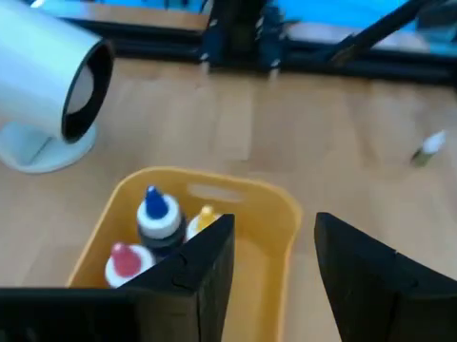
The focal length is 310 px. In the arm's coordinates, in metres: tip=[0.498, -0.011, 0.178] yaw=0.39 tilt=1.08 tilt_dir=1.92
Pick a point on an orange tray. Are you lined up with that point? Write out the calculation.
Orange tray: at (257, 205)
Going straight down, the gripper lands: below the image
Gap right in the image: about 0.004 m
Gap up in the image: about 0.096 m
Image right, in the arm's axes = (cos(yaw), sin(yaw)) = (cos(0.39), sin(0.39)) = (0.925, 0.380)
Image up, in the arm's axes = (-sin(yaw), cos(yaw)) = (-0.380, 0.925)
Move = gap right * image right + gap up * image up = 0.004 * (0.925, 0.380) + 0.096 * (-0.380, 0.925) = (-0.033, 0.090) m
Target = tip + move = (0.498, -0.011) + (-0.033, 0.090) = (0.465, 0.079) m
Length of the move = sqrt((-0.033)^2 + 0.090^2) = 0.096 m
Lined up (within 0.02 m)? 0.096 >= 0.02, so no
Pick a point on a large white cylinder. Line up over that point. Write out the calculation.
Large white cylinder: at (29, 85)
Going straight down, the gripper lands: below the image
Gap right in the image: about -0.187 m
Gap up in the image: about 0.159 m
Image right, in the arm's axes = (cos(yaw), sin(yaw)) = (cos(0.39), sin(0.39)) = (0.925, 0.380)
Image up, in the arm's axes = (-sin(yaw), cos(yaw)) = (-0.380, 0.925)
Move = gap right * image right + gap up * image up = -0.187 * (0.925, 0.380) + 0.159 * (-0.380, 0.925) = (-0.233, 0.076) m
Target = tip + move = (0.498, -0.011) + (-0.233, 0.076) = (0.265, 0.065) m
Length of the move = sqrt((-0.233)^2 + 0.076^2) = 0.245 m
Already lined up (within 0.02 m)? 0.245 >= 0.02, so no
